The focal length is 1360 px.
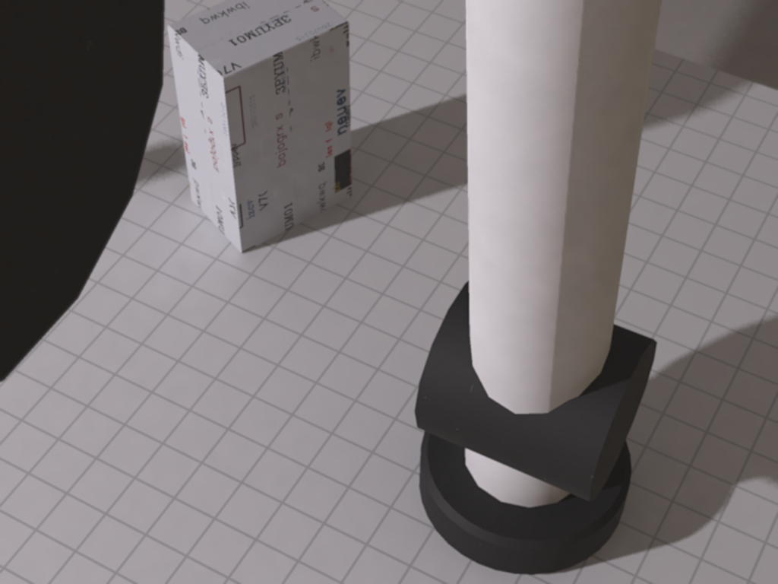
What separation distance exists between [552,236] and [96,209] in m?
0.358

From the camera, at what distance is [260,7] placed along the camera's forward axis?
87.9 cm

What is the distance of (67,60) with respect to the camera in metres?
0.215

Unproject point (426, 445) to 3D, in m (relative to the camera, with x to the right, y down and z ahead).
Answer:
(0.022, 0.090, 0.803)

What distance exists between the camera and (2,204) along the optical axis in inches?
8.40

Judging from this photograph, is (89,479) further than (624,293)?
No

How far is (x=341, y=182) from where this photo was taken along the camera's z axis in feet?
3.183

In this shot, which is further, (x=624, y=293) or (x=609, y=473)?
(x=624, y=293)

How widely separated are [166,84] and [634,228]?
38.2cm

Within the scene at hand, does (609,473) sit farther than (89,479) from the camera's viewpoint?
No

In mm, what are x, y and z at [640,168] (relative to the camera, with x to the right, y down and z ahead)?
(187, -91, 1010)

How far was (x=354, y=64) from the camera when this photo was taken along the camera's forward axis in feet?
3.565

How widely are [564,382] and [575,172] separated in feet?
0.544

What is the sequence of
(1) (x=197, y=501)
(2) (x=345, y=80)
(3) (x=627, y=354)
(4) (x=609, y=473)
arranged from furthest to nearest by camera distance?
(2) (x=345, y=80)
(1) (x=197, y=501)
(4) (x=609, y=473)
(3) (x=627, y=354)

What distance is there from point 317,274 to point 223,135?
0.123 m

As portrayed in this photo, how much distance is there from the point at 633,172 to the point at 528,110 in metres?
0.084

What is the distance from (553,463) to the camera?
0.710 metres

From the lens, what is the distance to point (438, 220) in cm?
97.3

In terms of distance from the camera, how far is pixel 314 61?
2.865 ft

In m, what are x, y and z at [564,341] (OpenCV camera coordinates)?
(0.083, 0.024, 0.647)

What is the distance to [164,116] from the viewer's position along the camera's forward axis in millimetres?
1043

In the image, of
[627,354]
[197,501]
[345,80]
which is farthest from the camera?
[345,80]

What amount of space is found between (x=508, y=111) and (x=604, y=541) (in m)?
0.353
